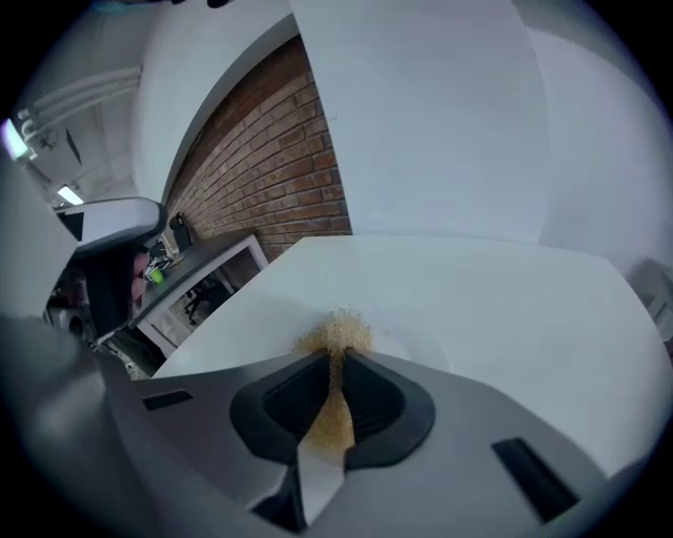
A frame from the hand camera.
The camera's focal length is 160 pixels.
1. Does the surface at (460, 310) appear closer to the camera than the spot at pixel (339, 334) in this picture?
No.
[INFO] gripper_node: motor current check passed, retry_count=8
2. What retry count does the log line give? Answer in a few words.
8 retries
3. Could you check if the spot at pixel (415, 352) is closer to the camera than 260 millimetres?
Yes.
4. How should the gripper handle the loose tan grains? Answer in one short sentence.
Move slowly and keep them level so they don't spill.
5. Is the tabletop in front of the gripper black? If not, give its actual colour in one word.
White
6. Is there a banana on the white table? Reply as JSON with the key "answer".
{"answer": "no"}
